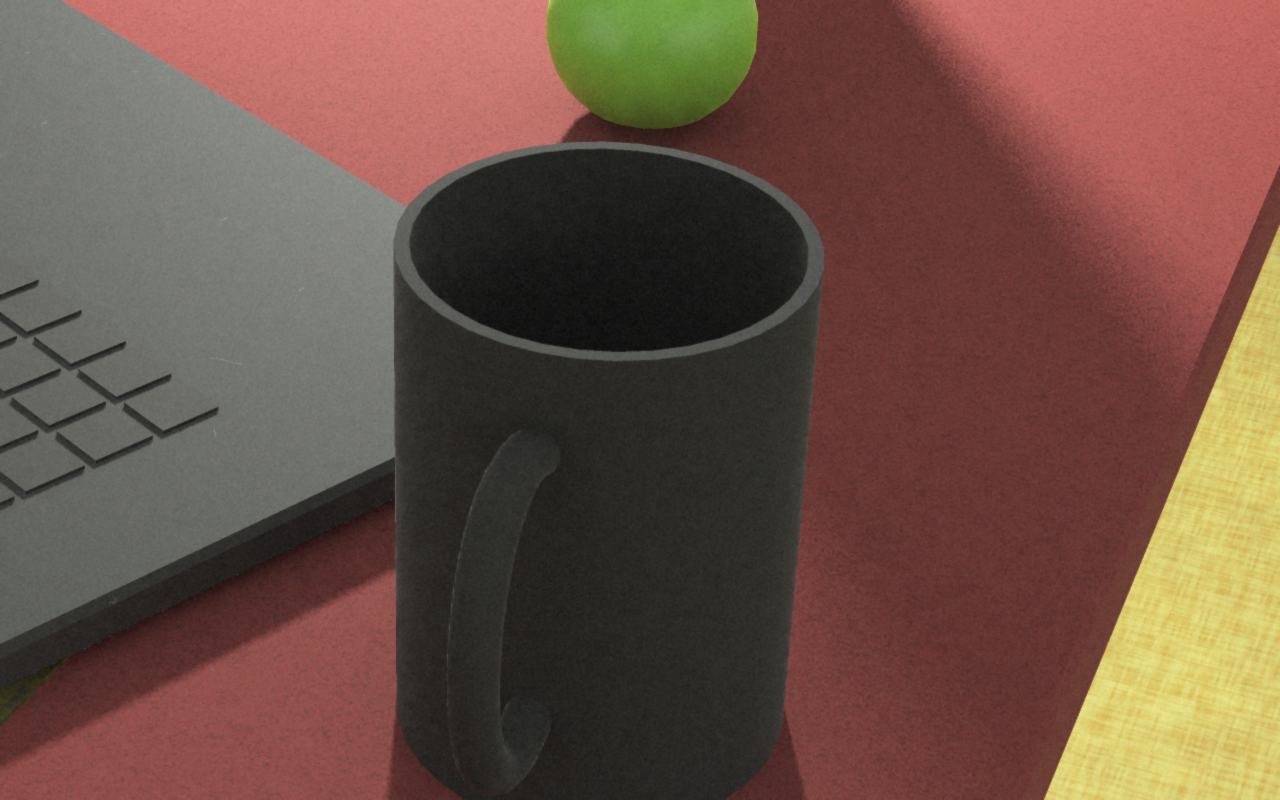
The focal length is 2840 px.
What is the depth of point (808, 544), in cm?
66.5
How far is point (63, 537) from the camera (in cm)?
63.3
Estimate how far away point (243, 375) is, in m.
0.691
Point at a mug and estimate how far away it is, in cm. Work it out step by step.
Pixel: (599, 470)
Opposite edges: (395, 471), (805, 471)
Apparent size = 805 − 395 = 410 px
Physical size ≈ 8.1 cm
Depth = focal length × physical size / apparent size = 2840 × 8.1 / 410 = 56.1 cm
